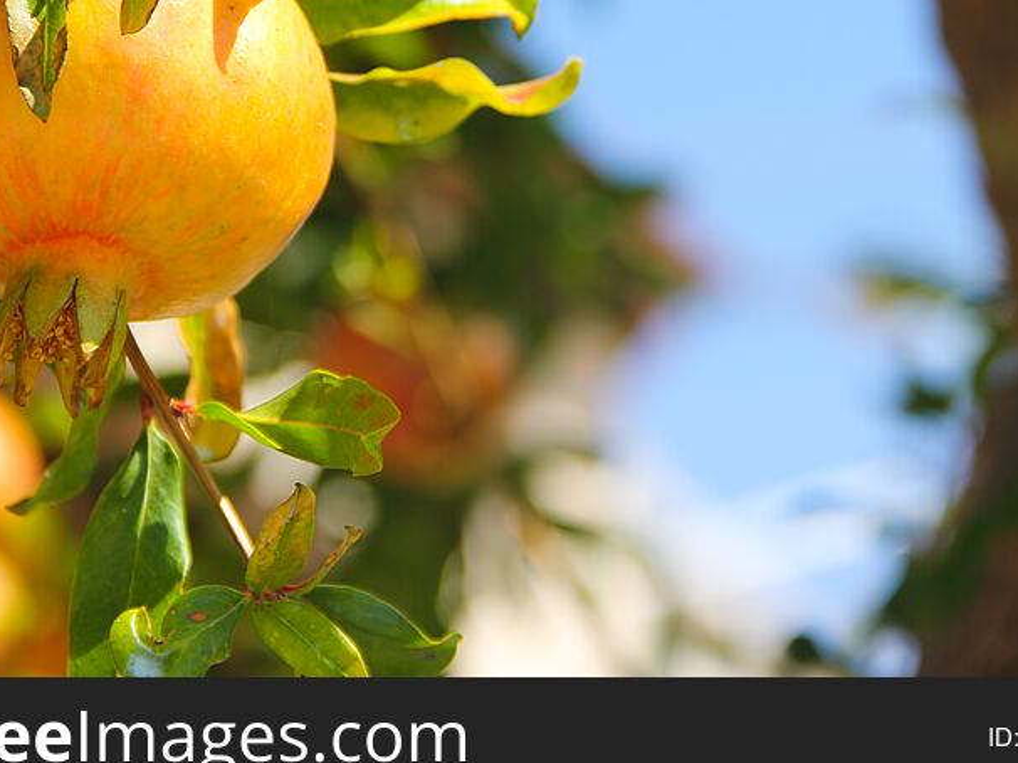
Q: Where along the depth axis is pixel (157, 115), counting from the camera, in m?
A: About 0.420 m from the camera.
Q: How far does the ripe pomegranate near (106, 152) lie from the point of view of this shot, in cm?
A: Its depth is about 41.9 cm.
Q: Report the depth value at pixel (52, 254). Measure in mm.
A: Somewhere near 428 mm.
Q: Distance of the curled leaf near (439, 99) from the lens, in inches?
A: Roughly 19.0 in.
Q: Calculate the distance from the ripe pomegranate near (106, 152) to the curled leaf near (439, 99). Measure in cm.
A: Somewhere around 8.4 cm.
